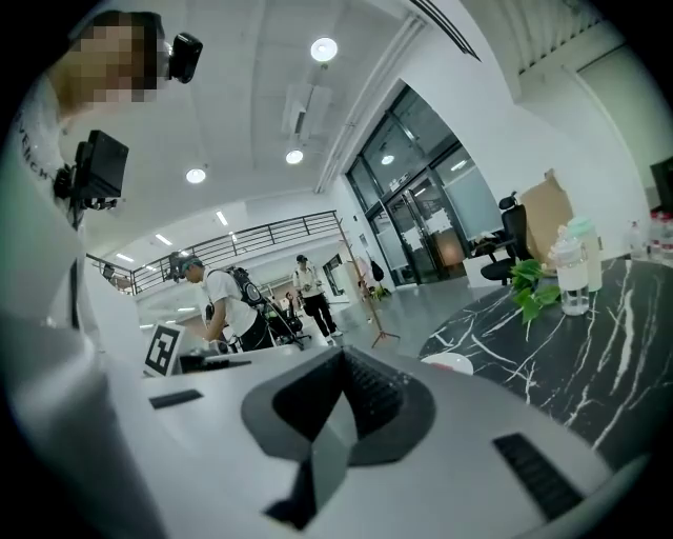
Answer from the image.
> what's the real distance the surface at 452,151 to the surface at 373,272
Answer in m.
About 3.486 meters
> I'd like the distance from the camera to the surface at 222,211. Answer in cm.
About 515.2 centimeters
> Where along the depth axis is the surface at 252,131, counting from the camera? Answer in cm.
About 332.7 centimeters
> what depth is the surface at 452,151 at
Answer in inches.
About 92.1 inches
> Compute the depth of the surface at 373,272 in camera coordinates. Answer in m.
About 4.441 meters
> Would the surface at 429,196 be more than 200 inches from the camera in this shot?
Nope
